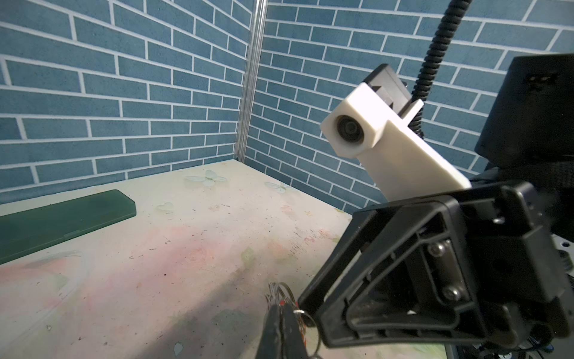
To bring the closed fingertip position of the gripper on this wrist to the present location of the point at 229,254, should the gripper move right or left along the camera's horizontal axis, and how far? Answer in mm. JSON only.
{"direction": "left", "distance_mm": 91}

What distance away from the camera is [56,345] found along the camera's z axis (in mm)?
207

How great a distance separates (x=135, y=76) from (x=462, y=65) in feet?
2.481

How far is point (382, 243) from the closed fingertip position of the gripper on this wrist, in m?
0.063

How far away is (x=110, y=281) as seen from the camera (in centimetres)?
27.9

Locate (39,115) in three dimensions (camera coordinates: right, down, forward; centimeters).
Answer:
(-43.2, -13.8, 36.4)

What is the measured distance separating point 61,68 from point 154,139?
0.681 feet

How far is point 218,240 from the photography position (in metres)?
0.395

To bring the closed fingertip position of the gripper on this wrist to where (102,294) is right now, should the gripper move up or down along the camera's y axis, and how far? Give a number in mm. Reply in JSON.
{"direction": "down", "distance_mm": 67}

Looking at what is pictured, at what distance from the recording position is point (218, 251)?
37.3 centimetres

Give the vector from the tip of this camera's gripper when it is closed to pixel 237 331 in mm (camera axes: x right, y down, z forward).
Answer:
(-53, 112, 167)

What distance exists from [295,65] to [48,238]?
0.712 metres

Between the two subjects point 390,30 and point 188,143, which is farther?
point 188,143

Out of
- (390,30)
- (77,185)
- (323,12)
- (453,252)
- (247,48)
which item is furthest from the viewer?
(247,48)

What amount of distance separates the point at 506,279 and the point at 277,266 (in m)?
0.318

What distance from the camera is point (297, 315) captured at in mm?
118

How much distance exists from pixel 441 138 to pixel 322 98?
0.346 meters

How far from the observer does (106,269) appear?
11.45 inches

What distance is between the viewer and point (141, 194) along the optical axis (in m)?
0.463

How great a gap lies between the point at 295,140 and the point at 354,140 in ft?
2.133

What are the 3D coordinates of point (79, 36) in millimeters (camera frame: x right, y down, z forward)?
(-362, -273, 368)

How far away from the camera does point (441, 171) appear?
10.8cm

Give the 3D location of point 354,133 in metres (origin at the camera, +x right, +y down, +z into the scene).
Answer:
(0.042, -0.032, 0.112)

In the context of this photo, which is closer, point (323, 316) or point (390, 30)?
point (323, 316)

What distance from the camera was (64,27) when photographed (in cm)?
34.9

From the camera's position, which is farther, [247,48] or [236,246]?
[247,48]

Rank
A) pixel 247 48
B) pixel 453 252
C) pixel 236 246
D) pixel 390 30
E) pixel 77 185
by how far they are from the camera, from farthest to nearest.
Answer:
pixel 247 48
pixel 390 30
pixel 77 185
pixel 236 246
pixel 453 252
